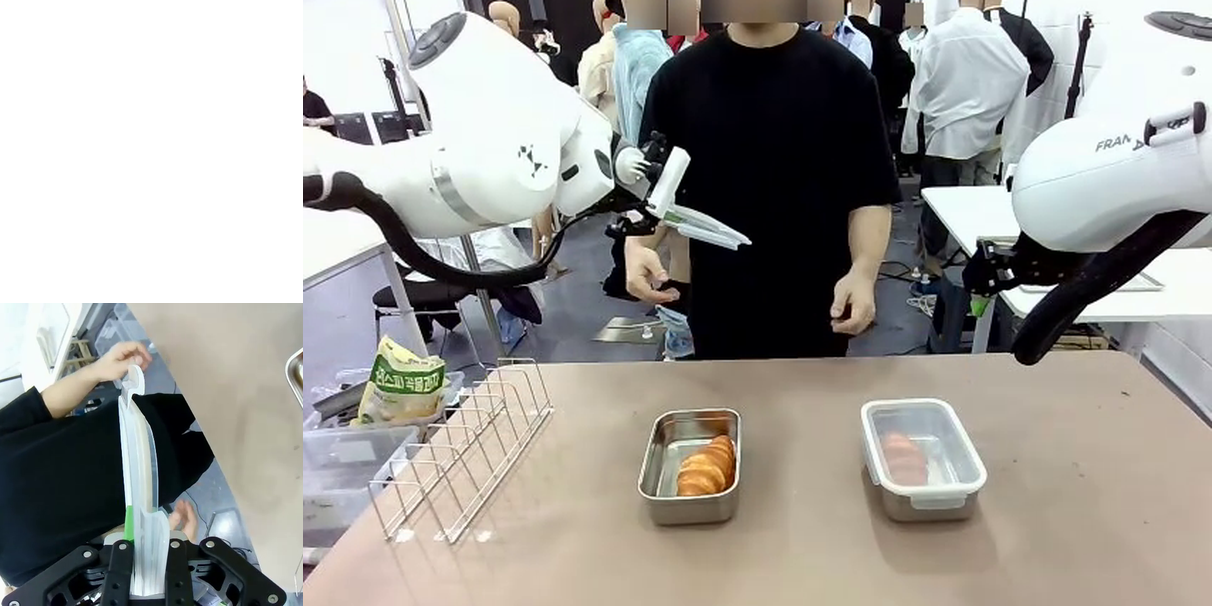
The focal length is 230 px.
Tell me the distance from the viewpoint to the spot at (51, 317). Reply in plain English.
The spot at (51, 317) sits about 0.85 m away.

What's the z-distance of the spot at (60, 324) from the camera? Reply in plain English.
Roughly 0.81 m.

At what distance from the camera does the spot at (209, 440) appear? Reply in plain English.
The depth is 0.50 m.

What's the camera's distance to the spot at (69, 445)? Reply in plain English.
The spot at (69, 445) sits about 0.49 m away.

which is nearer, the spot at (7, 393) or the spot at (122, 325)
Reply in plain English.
The spot at (122, 325), I think.

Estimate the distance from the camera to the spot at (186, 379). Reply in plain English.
0.49 m, roughly.

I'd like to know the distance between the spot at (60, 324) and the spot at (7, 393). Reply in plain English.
Around 2.21 m.

